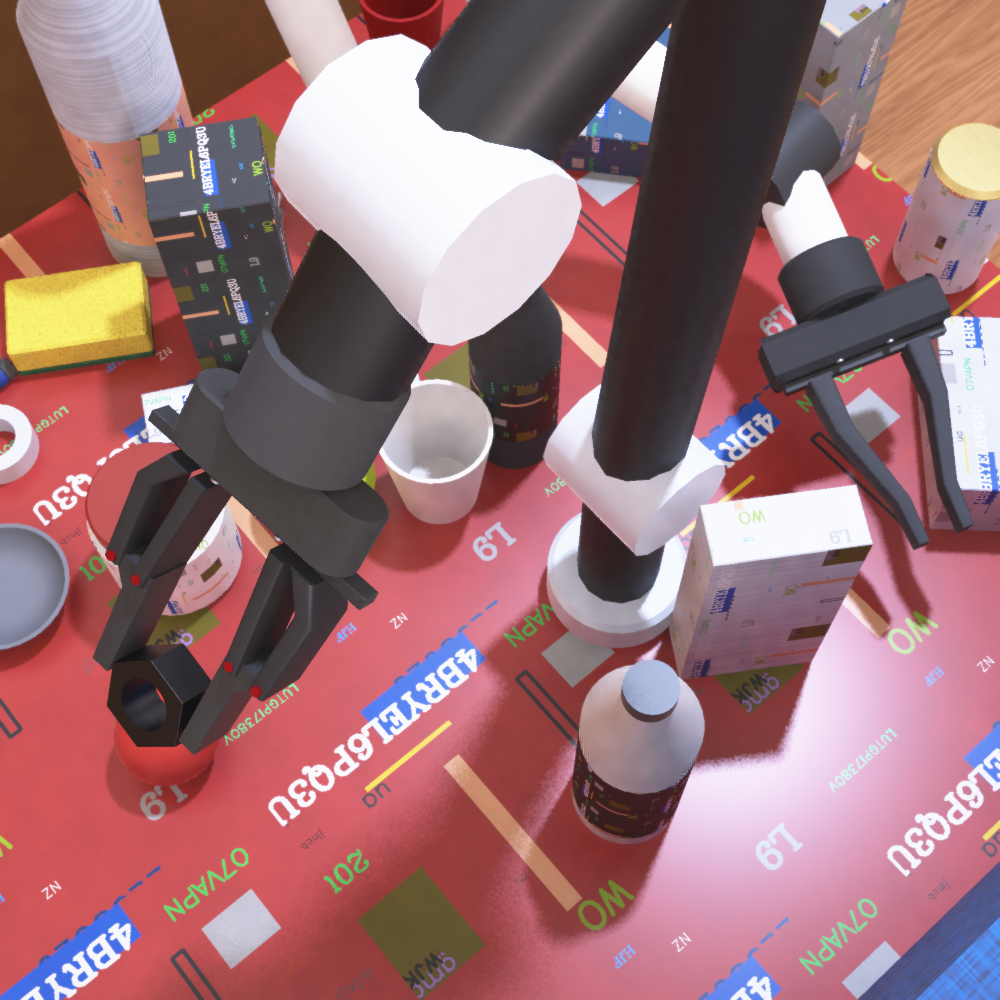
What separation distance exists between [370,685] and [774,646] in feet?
0.864

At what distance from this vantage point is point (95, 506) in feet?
3.085

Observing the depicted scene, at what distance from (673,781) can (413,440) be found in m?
0.323

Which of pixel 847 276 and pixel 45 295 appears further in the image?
pixel 45 295

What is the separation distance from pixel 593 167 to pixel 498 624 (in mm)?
384

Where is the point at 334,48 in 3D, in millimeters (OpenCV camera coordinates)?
(-111, -304, 1011)

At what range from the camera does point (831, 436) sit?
0.966m

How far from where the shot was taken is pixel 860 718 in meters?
0.976

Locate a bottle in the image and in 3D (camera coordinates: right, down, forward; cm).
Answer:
(520, 380), at (1.3, -7.5, 94.8)

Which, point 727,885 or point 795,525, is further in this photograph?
point 727,885

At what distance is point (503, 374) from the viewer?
943mm

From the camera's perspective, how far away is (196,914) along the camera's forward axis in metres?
0.924

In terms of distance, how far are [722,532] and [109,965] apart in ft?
1.490

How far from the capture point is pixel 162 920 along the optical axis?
0.923 metres

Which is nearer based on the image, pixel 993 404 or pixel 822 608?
pixel 822 608

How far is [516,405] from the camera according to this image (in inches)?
38.44

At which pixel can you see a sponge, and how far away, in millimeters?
[78,318], 1077 millimeters

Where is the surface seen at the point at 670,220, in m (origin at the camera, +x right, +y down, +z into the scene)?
(0.072, -0.118, 0.636)

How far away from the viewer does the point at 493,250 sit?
19.00 inches
